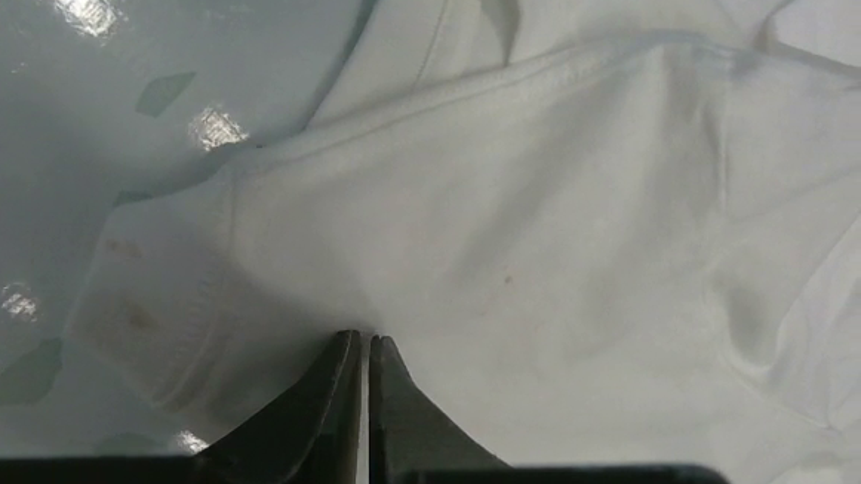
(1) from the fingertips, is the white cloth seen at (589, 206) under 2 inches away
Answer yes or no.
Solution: No.
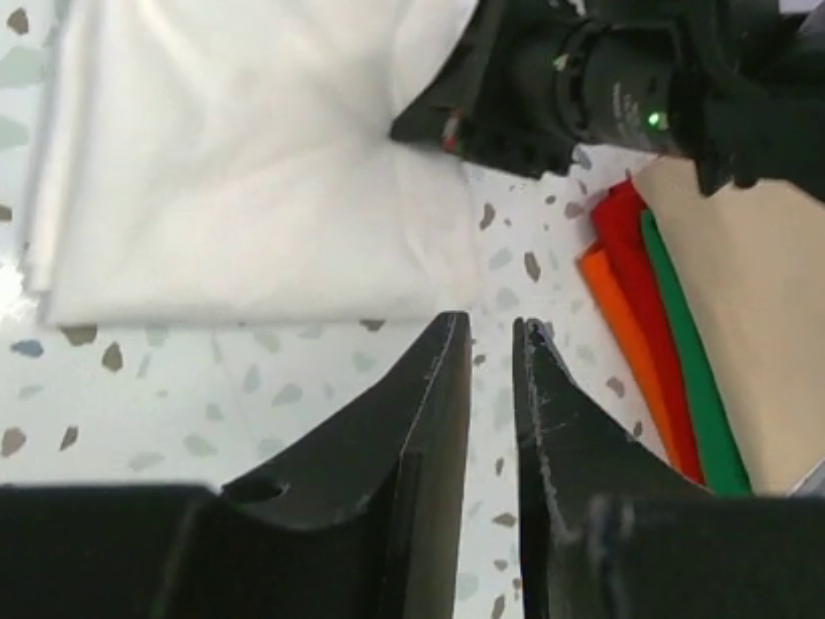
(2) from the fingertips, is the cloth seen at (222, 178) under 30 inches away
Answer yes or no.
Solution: Yes.
